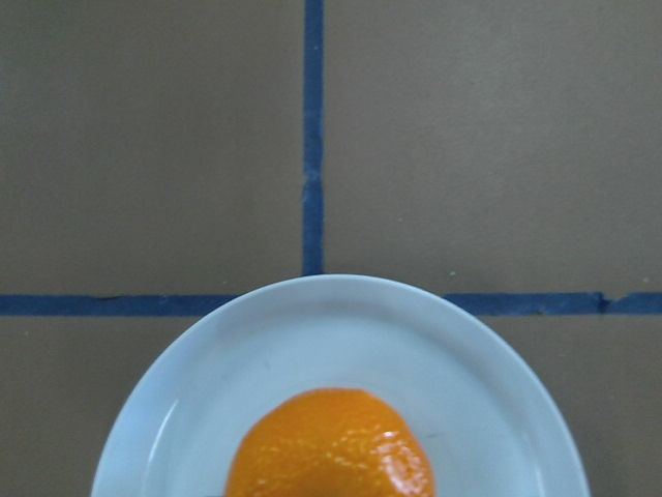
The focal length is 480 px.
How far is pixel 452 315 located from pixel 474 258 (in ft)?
0.116

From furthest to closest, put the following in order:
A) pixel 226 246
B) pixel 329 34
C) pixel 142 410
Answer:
1. pixel 329 34
2. pixel 226 246
3. pixel 142 410

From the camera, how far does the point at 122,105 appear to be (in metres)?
0.242

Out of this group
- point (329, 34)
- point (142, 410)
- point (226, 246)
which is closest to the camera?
point (142, 410)

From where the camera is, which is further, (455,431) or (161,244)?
(161,244)

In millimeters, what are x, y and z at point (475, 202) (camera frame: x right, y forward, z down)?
(66, 220, -21)

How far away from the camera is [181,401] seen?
0.199m

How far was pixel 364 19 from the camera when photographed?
0.807ft

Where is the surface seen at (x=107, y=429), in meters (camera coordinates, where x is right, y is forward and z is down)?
(-0.097, 0.206, 0.079)

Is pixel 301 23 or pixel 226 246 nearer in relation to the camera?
pixel 226 246

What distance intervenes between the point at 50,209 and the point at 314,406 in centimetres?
15.8

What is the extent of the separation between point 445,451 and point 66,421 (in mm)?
162

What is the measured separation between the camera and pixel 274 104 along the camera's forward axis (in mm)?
238

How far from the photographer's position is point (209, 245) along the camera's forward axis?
22.3 cm

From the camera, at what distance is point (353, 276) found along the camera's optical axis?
19.6 cm

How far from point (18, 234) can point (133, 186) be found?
0.060 metres

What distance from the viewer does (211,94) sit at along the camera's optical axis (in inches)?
9.47

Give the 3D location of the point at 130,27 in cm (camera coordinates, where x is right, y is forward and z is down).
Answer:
(-10.7, 25.2, -11.6)

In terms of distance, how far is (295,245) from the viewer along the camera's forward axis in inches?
8.68

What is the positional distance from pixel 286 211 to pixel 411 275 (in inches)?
2.56

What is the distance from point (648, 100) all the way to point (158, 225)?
0.240m

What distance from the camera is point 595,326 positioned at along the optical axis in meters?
0.205
